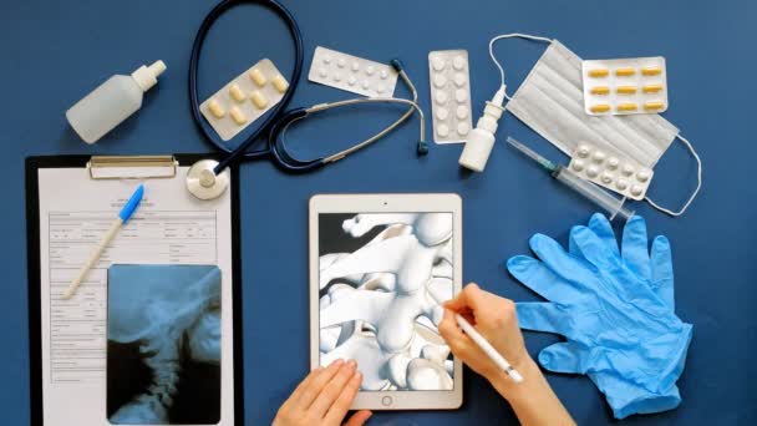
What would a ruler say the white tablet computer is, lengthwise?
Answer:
Around 24.0 cm.
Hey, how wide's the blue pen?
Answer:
Around 1.0 cm.
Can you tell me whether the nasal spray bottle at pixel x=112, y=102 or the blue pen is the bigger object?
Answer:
The blue pen.
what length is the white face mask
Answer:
Around 27.7 cm.
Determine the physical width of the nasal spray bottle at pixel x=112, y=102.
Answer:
Around 4.6 cm.
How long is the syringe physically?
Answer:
Around 16.2 cm.
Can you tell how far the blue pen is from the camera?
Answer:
Around 108.2 cm.
